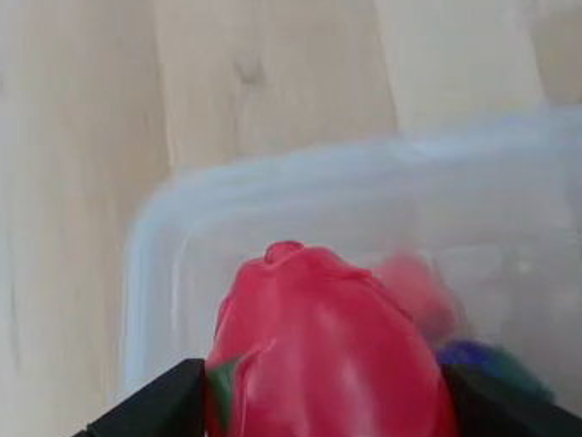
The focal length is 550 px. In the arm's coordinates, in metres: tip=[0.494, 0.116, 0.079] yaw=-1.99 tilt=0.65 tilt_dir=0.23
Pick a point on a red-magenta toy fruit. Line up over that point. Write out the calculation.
Red-magenta toy fruit: pixel (326, 427)
Spot straight below the gripper: (332, 390)
Error right in the picture ≈ 0.008 m
Error up in the picture ≈ -0.005 m
Picture right, in the arm's axes = (cos(yaw), sin(yaw)) = (cos(-1.99), sin(-1.99)) = (-0.407, -0.913)
Picture up, in the arm's axes = (-sin(yaw), cos(yaw)) = (0.913, -0.407)
Move = error right × picture right + error up × picture up = 0.008 × (-0.407, -0.913) + (-0.005) × (0.913, -0.407) = (-0.008, -0.005) m
Goal = tip + move = (0.494, 0.116) + (-0.008, -0.005) = (0.486, 0.111) m
Length of the move = √((-0.008)² + (-0.005)²) = 0.009 m
Lined up before the move (within 0.02 m)? 0.009 < 0.02, so yes
